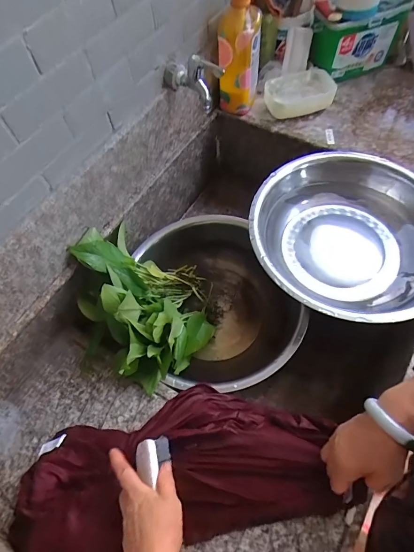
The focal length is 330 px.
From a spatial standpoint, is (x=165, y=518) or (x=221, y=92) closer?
(x=165, y=518)

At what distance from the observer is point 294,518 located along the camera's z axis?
42.9 cm

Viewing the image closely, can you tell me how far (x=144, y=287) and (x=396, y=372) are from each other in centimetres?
46.9

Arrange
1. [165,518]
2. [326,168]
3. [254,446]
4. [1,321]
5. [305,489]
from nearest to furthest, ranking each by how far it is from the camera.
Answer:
[165,518] < [305,489] < [254,446] < [1,321] < [326,168]

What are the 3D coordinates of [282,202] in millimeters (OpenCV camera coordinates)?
(153, -149, 679)

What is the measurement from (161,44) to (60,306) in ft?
1.639

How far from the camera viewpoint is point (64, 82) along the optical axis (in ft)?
1.485

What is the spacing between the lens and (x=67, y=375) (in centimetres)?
63.3

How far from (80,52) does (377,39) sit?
0.667 meters

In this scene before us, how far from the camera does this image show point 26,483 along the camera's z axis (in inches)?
19.85

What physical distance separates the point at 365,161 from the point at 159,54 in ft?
1.455

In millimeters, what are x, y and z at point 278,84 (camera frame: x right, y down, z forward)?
(159, -428, 746)

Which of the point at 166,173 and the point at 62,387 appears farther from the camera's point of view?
the point at 166,173

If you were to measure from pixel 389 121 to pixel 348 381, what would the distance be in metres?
0.564

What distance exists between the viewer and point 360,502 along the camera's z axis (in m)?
0.421

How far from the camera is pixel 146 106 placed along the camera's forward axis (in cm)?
59.1

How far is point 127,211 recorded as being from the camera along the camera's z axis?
2.157 feet

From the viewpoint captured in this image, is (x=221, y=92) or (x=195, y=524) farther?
(x=221, y=92)

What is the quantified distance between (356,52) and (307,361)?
692mm

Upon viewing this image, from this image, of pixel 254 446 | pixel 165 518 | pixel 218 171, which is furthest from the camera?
pixel 218 171

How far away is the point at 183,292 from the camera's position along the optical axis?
0.699 meters

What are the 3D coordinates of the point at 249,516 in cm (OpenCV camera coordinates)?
(5.5, 31.6, 43.9)

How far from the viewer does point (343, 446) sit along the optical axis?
15.83 inches
